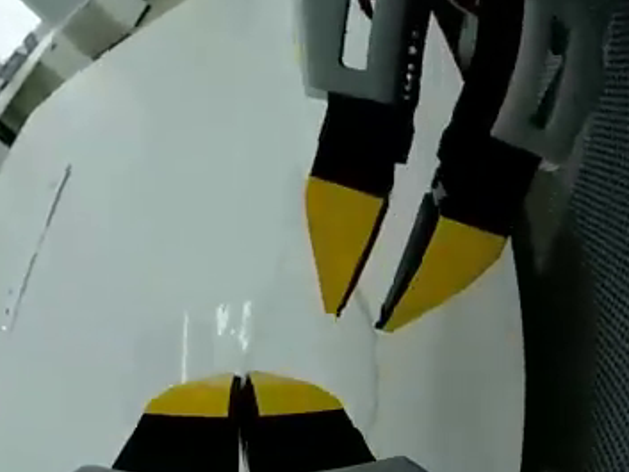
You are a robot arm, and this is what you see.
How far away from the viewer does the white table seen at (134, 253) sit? 34.3 cm
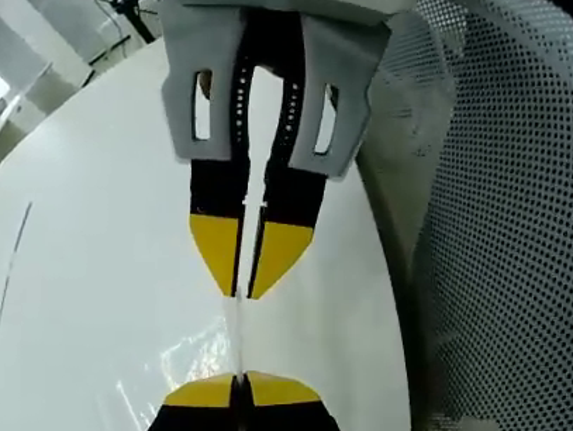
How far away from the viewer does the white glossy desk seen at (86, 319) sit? 25.1 cm
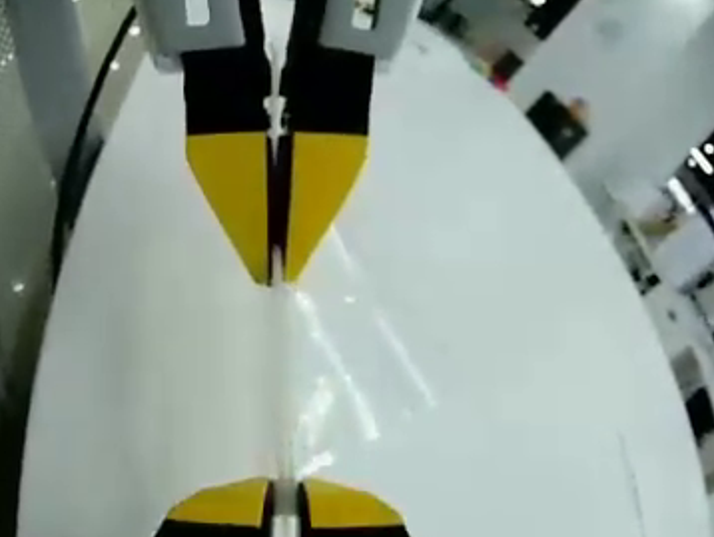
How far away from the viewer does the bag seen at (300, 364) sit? 21.8 cm
